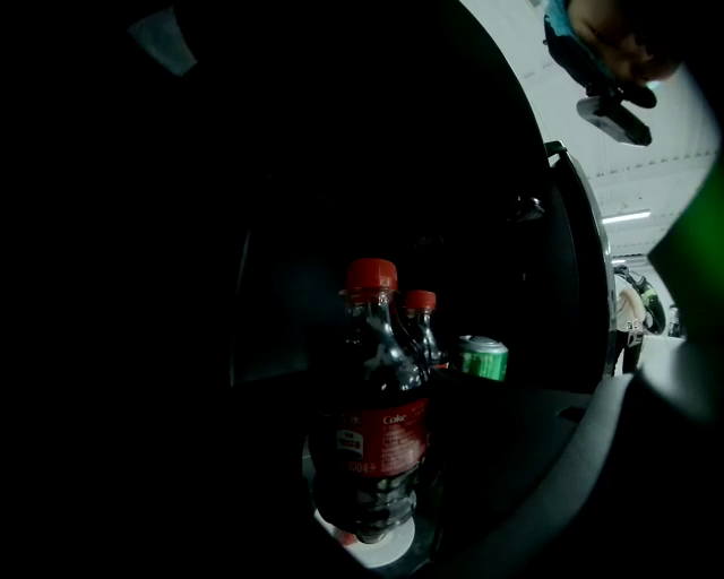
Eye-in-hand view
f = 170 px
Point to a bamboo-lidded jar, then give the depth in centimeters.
I don't see a bamboo-lidded jar.
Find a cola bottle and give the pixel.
(x=373, y=429)
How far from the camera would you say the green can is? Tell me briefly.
Roughly 14.1 cm from the viewpoint.
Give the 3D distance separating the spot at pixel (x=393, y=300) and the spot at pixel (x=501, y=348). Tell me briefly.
About 13.8 cm.
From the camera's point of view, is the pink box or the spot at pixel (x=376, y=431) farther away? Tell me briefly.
This image doesn't seem to have a pink box in it.
